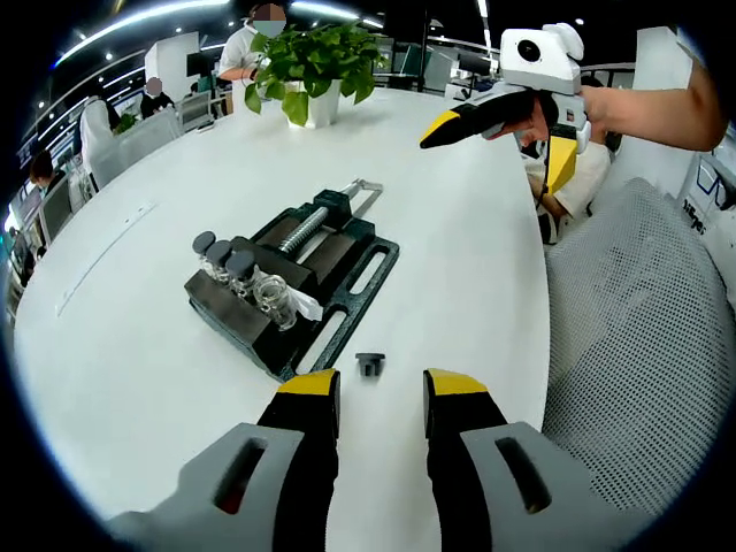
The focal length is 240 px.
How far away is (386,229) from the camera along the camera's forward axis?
0.830 feet

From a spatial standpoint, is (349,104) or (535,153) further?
(535,153)

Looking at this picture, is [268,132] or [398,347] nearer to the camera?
[398,347]

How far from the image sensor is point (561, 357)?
167 mm

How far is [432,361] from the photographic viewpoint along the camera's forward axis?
6.15 inches

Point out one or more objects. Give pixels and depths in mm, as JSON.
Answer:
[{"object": "small white scrap", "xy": [306, 303], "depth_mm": 132}]

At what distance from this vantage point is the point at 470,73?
10.189 feet

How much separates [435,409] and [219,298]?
0.436 feet

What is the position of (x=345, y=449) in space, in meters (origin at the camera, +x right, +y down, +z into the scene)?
(-0.019, 0.107, 0.112)

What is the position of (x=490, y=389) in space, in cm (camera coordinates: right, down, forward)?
(7.8, 8.5, 14.1)

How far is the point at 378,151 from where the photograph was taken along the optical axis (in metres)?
0.42

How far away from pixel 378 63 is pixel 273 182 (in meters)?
0.45

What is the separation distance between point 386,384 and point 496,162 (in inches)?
19.56

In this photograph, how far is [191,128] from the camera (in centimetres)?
181.5

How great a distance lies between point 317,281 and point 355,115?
682 millimetres

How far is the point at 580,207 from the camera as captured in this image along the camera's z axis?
23.51 inches

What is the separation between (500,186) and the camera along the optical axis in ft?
1.19

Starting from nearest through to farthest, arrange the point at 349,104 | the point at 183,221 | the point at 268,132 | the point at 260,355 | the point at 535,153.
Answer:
the point at 260,355 → the point at 183,221 → the point at 268,132 → the point at 349,104 → the point at 535,153
